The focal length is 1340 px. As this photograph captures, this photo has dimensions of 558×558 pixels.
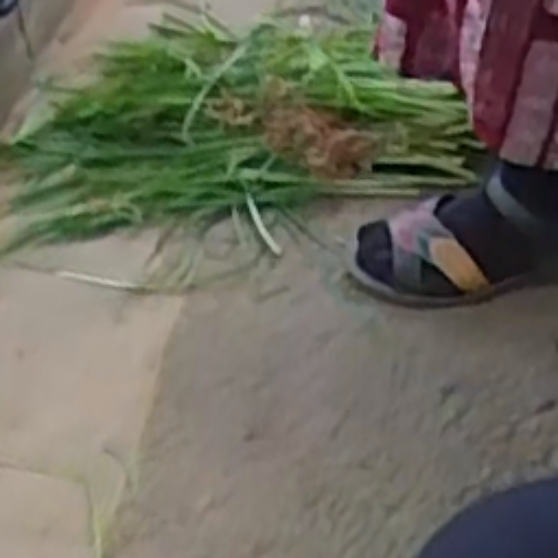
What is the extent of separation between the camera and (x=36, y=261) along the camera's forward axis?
4.165 ft

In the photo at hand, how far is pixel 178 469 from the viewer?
3.455ft

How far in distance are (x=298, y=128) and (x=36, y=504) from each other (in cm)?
45.1

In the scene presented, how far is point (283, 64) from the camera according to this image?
1.343 m

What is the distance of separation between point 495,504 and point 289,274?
2.581 ft

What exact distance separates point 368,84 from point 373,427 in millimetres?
396

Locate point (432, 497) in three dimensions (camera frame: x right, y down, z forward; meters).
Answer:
(0.115, 0.164, 1.002)

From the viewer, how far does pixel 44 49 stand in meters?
1.551

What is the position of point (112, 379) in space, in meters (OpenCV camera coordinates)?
(-0.138, 0.084, 1.137)

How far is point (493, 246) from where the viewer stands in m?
1.136

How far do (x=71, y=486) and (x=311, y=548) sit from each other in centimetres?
20.9

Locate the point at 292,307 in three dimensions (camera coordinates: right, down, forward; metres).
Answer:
(0.012, 0.025, 1.181)

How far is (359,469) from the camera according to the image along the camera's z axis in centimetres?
101.2

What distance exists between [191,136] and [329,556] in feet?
1.714

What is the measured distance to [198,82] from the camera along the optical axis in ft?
4.457

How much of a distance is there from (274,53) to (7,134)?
30.0cm

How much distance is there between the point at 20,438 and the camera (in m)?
1.107

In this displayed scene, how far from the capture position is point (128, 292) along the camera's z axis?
4.021ft
